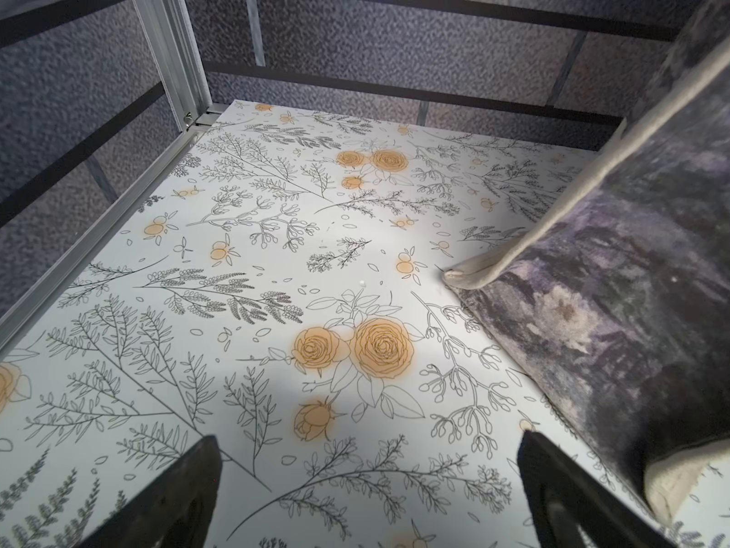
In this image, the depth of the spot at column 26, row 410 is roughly 162 millimeters.
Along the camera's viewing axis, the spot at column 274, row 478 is 150 millimeters out.
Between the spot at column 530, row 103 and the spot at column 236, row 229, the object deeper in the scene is the spot at column 530, row 103.
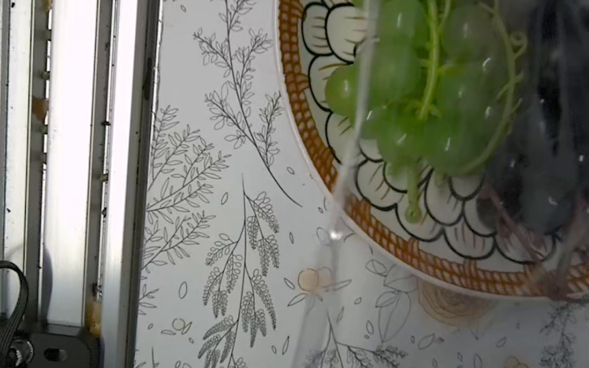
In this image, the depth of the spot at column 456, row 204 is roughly 204 millimeters.
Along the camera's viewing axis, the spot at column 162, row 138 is 216 millimeters out.
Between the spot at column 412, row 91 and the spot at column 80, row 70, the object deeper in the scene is the spot at column 80, row 70.
